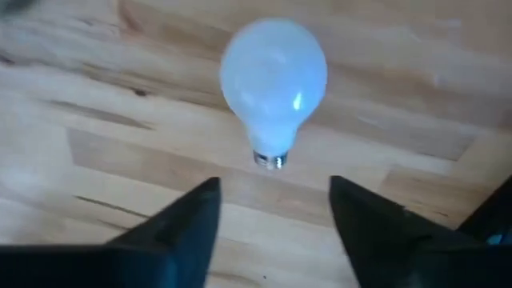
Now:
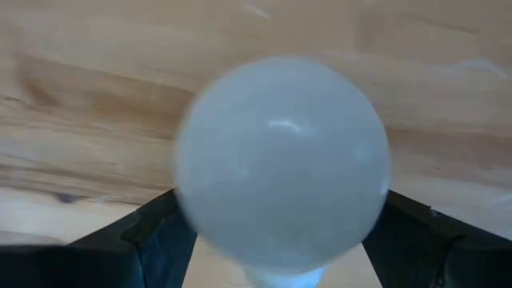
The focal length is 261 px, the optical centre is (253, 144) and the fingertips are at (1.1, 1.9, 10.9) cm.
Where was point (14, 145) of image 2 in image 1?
[111, 55]
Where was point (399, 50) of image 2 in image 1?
[361, 16]
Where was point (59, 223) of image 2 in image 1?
[136, 109]
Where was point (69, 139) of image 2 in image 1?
[146, 54]
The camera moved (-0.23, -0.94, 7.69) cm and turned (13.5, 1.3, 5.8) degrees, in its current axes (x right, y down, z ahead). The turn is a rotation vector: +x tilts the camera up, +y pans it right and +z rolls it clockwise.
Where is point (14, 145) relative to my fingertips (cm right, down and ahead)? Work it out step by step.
Same point in image 1: (111, 55)
Lens distortion: small
Without the rotation = (111, 55) rotated by (-13.5, -1.3, -5.8) degrees = (105, 133)
Parallax in x = 105 - 14 = 91 px
Pixels from centre = 105 - 253 = -148 px
Depth = (focal length * move right - pixels from centre * move ahead) / parallax = (261 * (-0.23) - (-148) * 7.69) / 91 = (-60.03 - (-1138.12)) / 91 = 1078.09 / 91 = 11.8 cm
Right of the camera: about -11.0 cm
Down from the camera: about 0.1 cm
From the fingertips = (right, down, depth) - fingertips = (-11.0, 0.1, 11.8) - (1.1, 1.9, 10.9) = (-12.1, -1.8, 0.9) cm
Between the fingers? no
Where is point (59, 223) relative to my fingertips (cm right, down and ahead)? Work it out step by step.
Same point in image 1: (136, 109)
Lens distortion: small
Without the rotation = (136, 109) rotated by (-13.5, -1.3, -5.8) degrees = (129, 183)
Parallax in x = 129 - 59 = 70 px
Pixels from centre = 129 - 253 = -124 px
Depth = (focal length * move right - pixels from centre * move ahead) / parallax = (261 * (-0.23) - (-124) * 7.69) / 70 = (-60.03 - (-953.56)) / 70 = 893.53 / 70 = 12.8 cm
Right of the camera: about -9.7 cm
Down from the camera: about 4.0 cm
From the fingertips = (right, down, depth) - fingertips = (-9.7, 4.0, 12.8) - (1.1, 1.9, 10.9) = (-10.8, 2.1, 1.9) cm
Between the fingers? no
